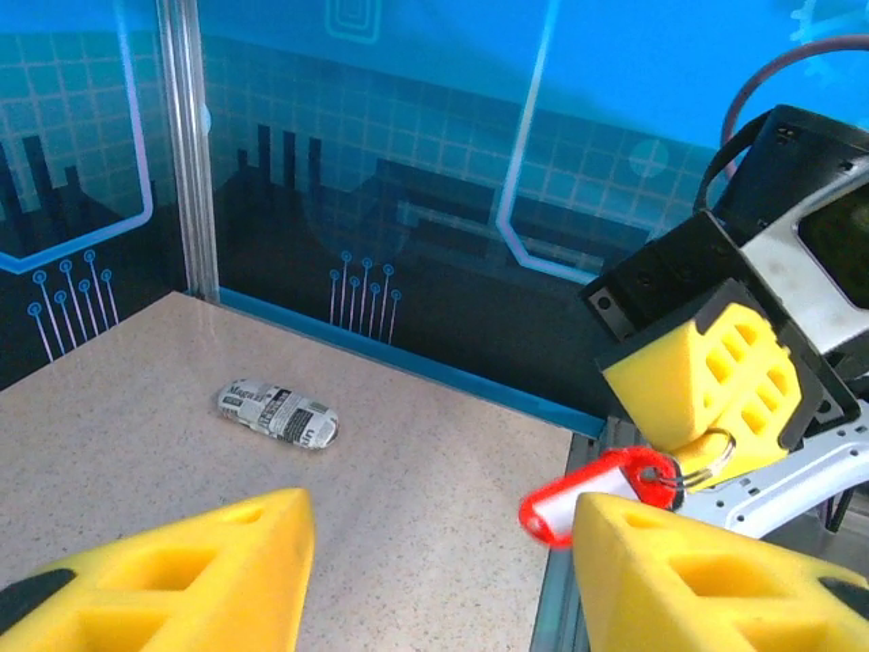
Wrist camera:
(1) I'm aiming for the red tag near [554, 511]: left or right from here?
A. right
B. left
Solution: A. right
(2) Forward gap along the gripper's axis between gripper tips and the red tag near [554, 511]?
A. 14 mm
B. 7 mm
C. 25 mm
D. 47 mm
Solution: D. 47 mm
